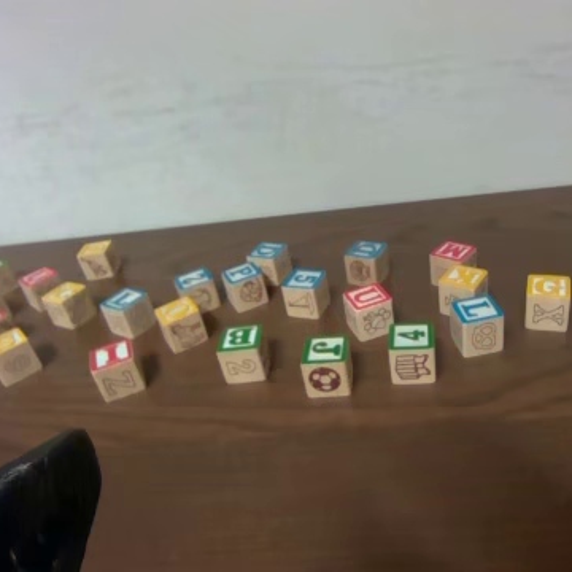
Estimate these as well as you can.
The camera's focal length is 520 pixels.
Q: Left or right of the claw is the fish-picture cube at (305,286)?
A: left
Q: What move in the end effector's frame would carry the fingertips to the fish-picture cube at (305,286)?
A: 3.6 cm left, then 10.6 cm down, then 30.9 cm forward
